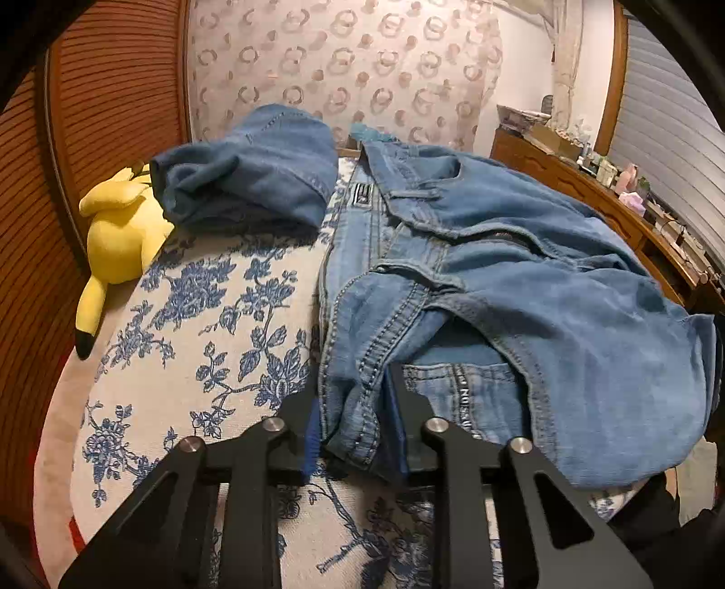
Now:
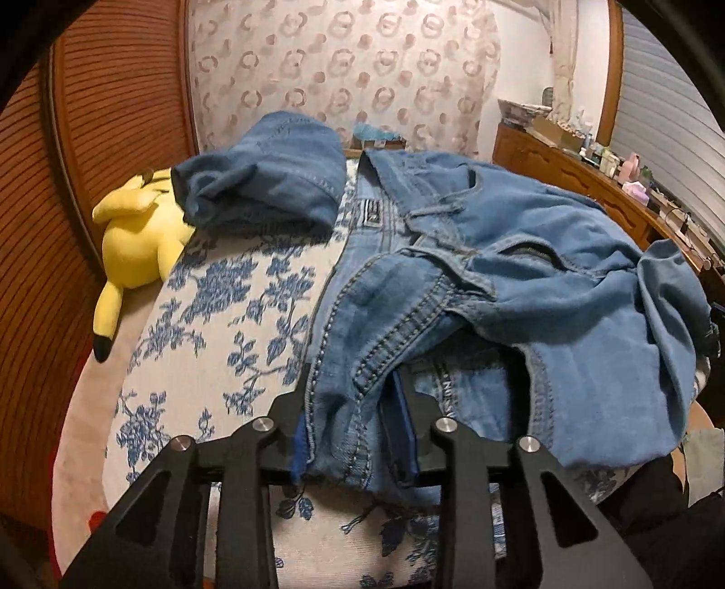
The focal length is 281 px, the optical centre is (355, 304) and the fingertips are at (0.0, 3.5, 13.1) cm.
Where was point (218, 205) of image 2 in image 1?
[197, 201]
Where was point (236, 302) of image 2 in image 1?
[209, 308]
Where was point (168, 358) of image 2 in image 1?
[135, 367]
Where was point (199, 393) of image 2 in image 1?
[165, 409]
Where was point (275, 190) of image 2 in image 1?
[258, 186]
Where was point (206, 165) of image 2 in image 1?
[188, 157]
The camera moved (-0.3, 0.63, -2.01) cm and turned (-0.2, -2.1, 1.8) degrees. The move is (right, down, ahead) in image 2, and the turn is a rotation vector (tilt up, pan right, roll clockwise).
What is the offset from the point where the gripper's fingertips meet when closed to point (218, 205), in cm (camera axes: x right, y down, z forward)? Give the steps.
In image 1: (197, 201)
Lens distortion: too large to triangulate
Depth by eye ≈ 20.3 cm
Right of the camera ≈ -11.4 cm
Down from the camera ≈ -8.2 cm
From the fingertips = (right, down, depth) - fingertips = (-11.4, -8.2, 20.3) - (0.0, 3.5, 13.1) = (-11.4, -11.7, 7.2) cm
If I closed now, would that point be between the fingertips? no
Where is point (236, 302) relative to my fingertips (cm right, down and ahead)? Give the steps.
In image 1: (209, 308)
Lens distortion: too large to triangulate
Depth by eye ≈ 19.0 cm
Right of the camera ≈ -8.6 cm
Down from the camera ≈ -0.2 cm
From the fingertips = (right, down, depth) - fingertips = (-8.6, -0.2, 19.0) - (0.0, 3.5, 13.1) = (-8.6, -3.7, 5.9) cm
If I closed now, would that point be between the fingertips? no
